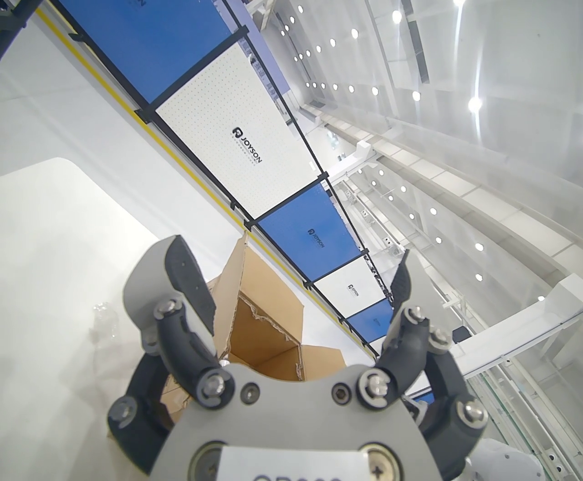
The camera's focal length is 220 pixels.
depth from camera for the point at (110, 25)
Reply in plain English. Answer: From the lens, the point at (110, 25) is about 1.477 metres away.
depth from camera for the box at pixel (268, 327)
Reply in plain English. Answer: From the lens, the box at pixel (268, 327) is about 0.518 metres away.
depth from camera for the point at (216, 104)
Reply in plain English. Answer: From the lens, the point at (216, 104) is about 1.951 metres away.
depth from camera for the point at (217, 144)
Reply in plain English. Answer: From the lens, the point at (217, 144) is about 2.158 metres away.
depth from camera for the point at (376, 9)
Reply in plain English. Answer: From the lens, the point at (376, 9) is about 5.930 metres away.
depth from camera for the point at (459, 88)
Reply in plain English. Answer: From the lens, the point at (459, 88) is about 5.662 metres away.
